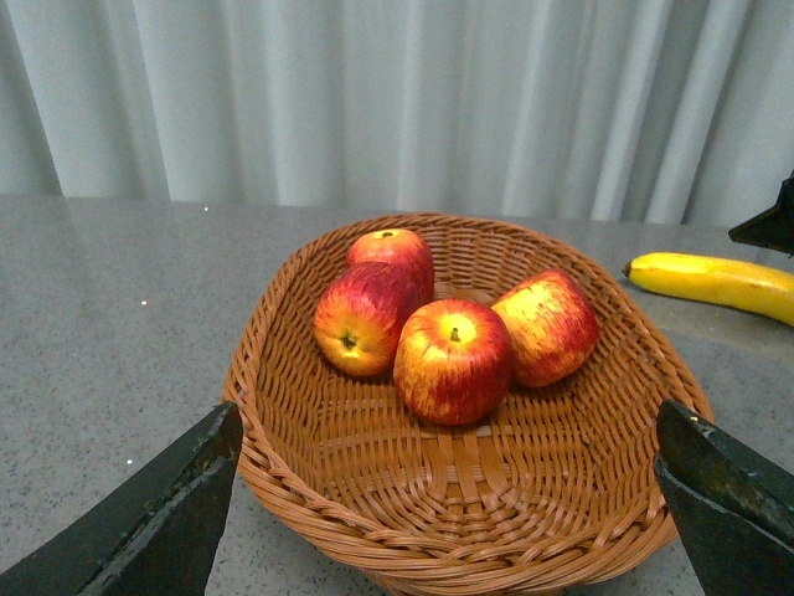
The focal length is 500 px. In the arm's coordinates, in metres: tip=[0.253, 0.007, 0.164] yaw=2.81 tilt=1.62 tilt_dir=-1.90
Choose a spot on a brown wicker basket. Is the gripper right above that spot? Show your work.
Brown wicker basket: at (298, 496)
Going straight down, the gripper lands: below the image
Gap right in the image ≈ -0.042 m
Gap up in the image ≈ 0.049 m
Image right, in the arm's axes = (cos(yaw), sin(yaw)) = (cos(2.81), sin(2.81)) = (-0.946, 0.326)
Image up, in the arm's axes = (-sin(yaw), cos(yaw)) = (-0.326, -0.946)
Move = gap right · image right + gap up · image up = -0.042 · (-0.946, 0.326) + 0.049 · (-0.326, -0.946) = (0.024, -0.060) m
Target = tip + move = (0.253, 0.007) + (0.024, -0.060) = (0.277, -0.053) m
Length of the move = √(0.024² + (-0.060)²) = 0.065 m
Lined up (within 0.02 m)? 0.065 ≥ 0.02, so no
